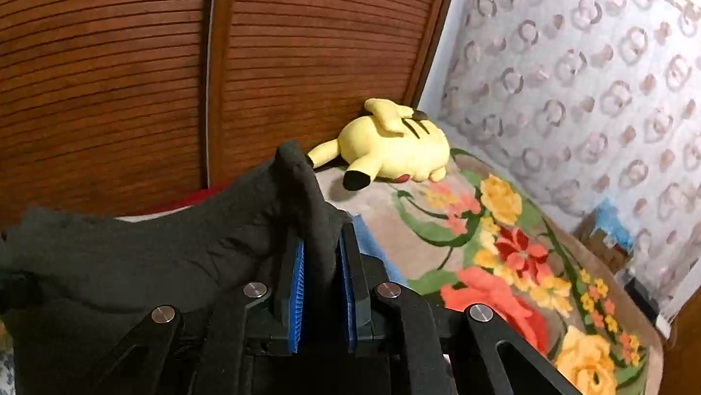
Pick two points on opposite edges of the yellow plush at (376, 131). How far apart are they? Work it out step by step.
Real size ≈ 22.9 cm
Edge pixels: (373, 98), (381, 177)
Size in the image = √((381 − 373)² + (177 − 98)²) = 79 px
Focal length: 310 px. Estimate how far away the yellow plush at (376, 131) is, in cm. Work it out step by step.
Distance = focal length × real size / size in the image = 310 × 22.9 / 79 = 89.9 cm
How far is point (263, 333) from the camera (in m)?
0.065
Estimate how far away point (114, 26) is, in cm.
46.1
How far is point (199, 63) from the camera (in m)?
0.622
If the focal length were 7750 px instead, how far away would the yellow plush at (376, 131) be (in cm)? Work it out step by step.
Distance = focal length × real size / size in the image = 7750 × 22.9 / 79 = 2246.5 cm
